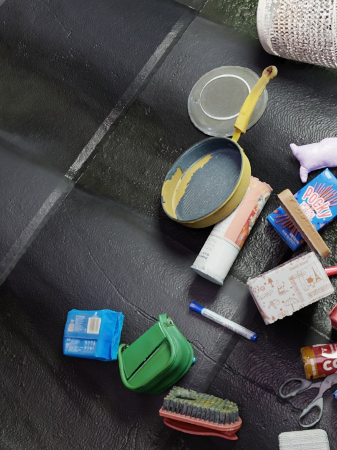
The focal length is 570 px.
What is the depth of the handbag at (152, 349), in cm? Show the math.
Edge pixels: (122, 383), (184, 337)
True span across the view ~ 14.5 cm
Span in pixels = sqrt((184 - 122)**2 + (383 - 337)**2) = 77 px
Distance from the camera = focal length * true span / span in pixels = 570 * 14.5 / 77 = 107.3 cm
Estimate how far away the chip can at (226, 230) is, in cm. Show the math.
Edge pixels: (258, 180), (205, 278)
True span across the view ~ 21.9 cm
Span in pixels = sqrt((258 - 205)**2 + (278 - 180)**2) = 111 px
Distance from the camera = focal length * true span / span in pixels = 570 * 21.9 / 111 = 112.5 cm
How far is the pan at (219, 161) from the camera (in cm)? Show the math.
Edge pixels: (277, 70), (161, 189)
True span across the view ~ 32.8 cm
Span in pixels = sqrt((277 - 161)**2 + (189 - 70)**2) = 166 px
Distance from the camera = focal length * true span / span in pixels = 570 * 32.8 / 166 = 112.6 cm
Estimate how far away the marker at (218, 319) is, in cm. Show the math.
Edge pixels: (189, 304), (257, 338)
True span across the view ~ 14.5 cm
Span in pixels = sqrt((257 - 189)**2 + (338 - 304)**2) = 76 px
Distance from the camera = focal length * true span / span in pixels = 570 * 14.5 / 76 = 108.8 cm
